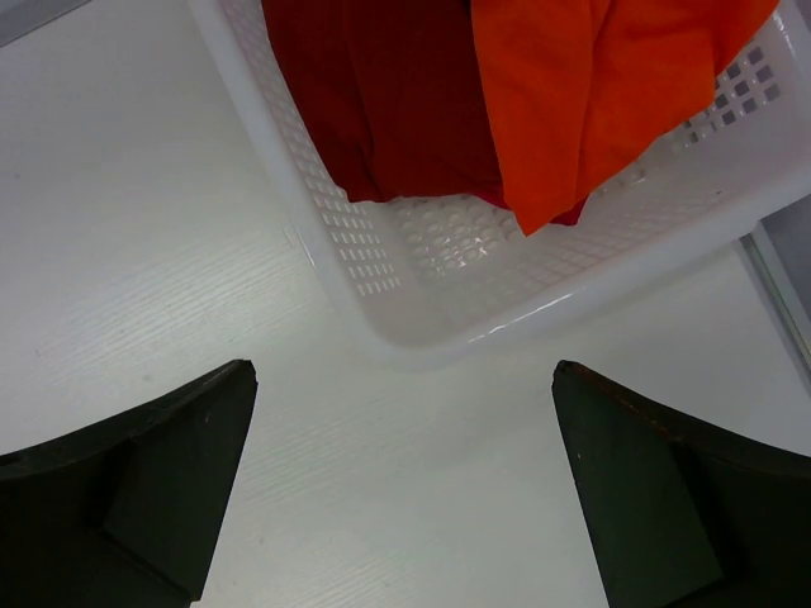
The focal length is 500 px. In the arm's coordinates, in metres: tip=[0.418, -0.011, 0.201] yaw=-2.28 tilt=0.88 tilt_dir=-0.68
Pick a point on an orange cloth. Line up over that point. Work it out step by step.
Orange cloth: pixel (587, 79)
Where the gripper would land: (410, 348)
Gap right in the image ~ 0.087 m
Gap up in the image ~ 0.133 m
Image right, in the arm's axes = (cos(yaw), sin(yaw)) = (cos(-2.28), sin(-2.28)) = (-0.651, -0.759)
Image up, in the arm's axes = (-sin(yaw), cos(yaw)) = (0.759, -0.651)
Move = gap right * image right + gap up * image up = 0.087 * (-0.651, -0.759) + 0.133 * (0.759, -0.651) = (0.044, -0.153) m
Goal = tip + move = (0.418, -0.011) + (0.044, -0.153) = (0.462, -0.164) m
Length of the move = sqrt(0.044**2 + (-0.153)**2) = 0.159 m
Lined up already (within 0.02 m)? 0.159 >= 0.02, so no
